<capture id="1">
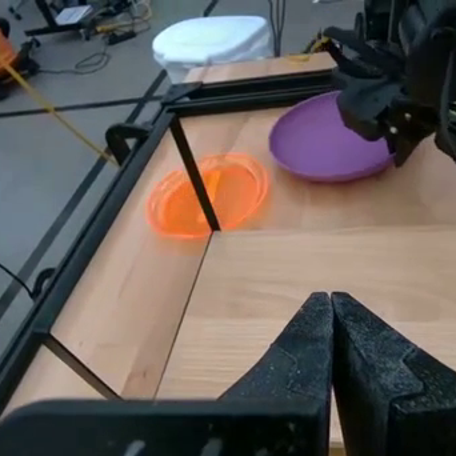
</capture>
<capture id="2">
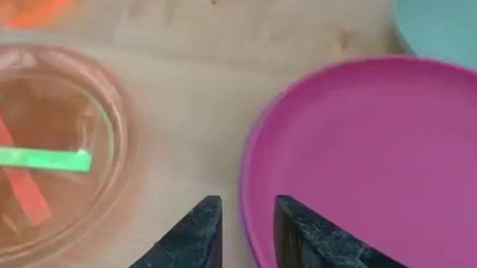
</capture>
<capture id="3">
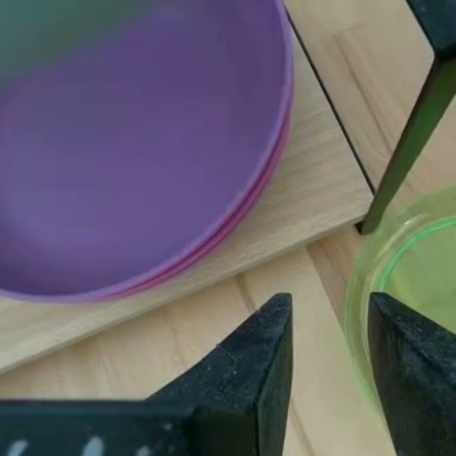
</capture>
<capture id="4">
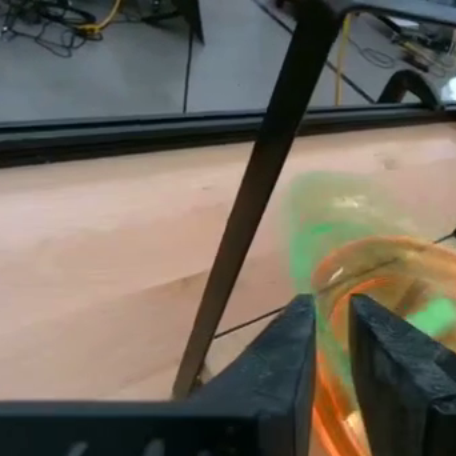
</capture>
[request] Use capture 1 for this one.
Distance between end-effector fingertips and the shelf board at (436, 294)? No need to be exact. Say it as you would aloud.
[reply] two hundred fifty-nine millimetres
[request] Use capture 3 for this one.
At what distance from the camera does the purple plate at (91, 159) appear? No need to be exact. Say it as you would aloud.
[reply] two hundred twenty-nine millimetres
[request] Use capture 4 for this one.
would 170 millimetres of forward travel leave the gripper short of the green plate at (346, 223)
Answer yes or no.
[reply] yes
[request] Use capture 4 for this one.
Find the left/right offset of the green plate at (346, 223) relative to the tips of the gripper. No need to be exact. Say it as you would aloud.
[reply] thirty millimetres right
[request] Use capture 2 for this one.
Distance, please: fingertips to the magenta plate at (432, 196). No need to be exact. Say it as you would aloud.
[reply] one hundred sixty-two millimetres
